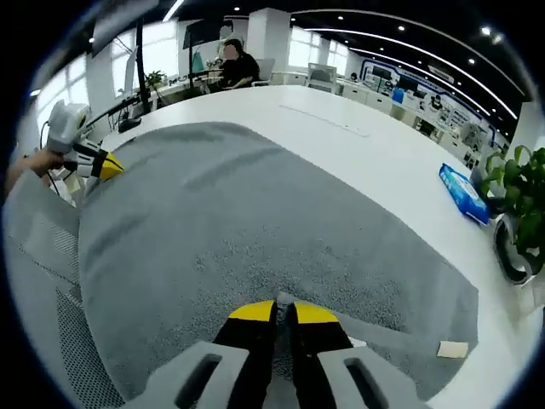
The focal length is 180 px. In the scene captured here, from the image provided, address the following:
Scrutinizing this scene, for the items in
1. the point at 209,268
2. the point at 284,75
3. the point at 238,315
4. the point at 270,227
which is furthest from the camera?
the point at 284,75

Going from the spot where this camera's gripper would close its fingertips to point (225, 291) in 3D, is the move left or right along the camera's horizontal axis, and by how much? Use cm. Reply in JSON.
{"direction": "left", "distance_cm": 5.3}

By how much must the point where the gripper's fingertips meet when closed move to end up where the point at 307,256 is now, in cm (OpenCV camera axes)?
(1.3, -2.1, 2.4)

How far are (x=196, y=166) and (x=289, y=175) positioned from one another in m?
0.134

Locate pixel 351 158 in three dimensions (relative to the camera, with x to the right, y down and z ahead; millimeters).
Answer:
(123, -102, 283)

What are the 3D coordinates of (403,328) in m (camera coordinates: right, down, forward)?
(0.105, 0.095, 0.105)

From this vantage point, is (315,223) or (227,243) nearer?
(227,243)

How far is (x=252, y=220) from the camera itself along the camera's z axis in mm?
174

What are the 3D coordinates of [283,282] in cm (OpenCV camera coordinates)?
(0.2, 5.1, 13.5)

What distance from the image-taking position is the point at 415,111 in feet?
6.084

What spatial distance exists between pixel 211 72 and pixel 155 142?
6.307ft

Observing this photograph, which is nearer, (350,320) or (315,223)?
(350,320)

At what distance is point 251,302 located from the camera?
0.121 metres

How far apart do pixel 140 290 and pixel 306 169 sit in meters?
0.243

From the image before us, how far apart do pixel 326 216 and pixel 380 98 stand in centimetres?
266.0

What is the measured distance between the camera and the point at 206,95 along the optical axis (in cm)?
64.6

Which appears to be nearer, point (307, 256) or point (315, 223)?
point (307, 256)

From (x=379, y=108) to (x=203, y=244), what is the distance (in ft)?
8.913

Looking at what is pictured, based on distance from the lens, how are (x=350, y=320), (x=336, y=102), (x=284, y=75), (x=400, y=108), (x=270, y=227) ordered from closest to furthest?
(x=350, y=320), (x=270, y=227), (x=336, y=102), (x=400, y=108), (x=284, y=75)

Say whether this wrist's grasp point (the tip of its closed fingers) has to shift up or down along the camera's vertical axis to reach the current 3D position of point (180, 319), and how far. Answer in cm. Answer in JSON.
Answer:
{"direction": "down", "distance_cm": 2.1}

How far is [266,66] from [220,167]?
88.83 inches

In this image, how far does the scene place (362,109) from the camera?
26.01 inches

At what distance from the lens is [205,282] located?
0.420 feet

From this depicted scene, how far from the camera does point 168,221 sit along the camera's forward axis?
0.164 m

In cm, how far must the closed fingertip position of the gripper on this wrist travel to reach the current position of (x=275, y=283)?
1.7

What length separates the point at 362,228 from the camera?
0.584 feet

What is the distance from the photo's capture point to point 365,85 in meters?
4.023
